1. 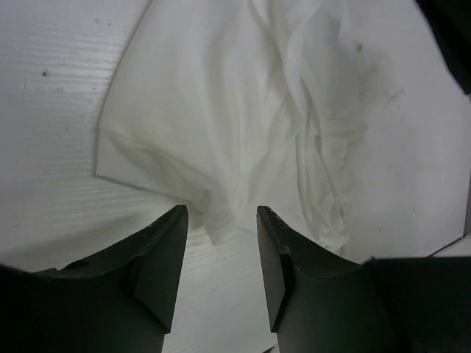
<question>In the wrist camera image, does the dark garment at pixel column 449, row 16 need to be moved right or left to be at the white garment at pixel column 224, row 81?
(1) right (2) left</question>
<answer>2</answer>
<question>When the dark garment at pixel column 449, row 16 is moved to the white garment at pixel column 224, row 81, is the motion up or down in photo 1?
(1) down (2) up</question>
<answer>1</answer>
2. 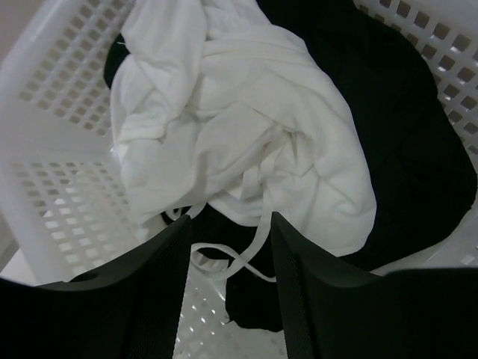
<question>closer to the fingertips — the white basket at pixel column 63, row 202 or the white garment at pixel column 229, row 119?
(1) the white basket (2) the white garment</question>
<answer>2</answer>
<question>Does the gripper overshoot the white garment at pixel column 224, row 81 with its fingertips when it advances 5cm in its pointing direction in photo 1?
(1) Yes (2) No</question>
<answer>2</answer>
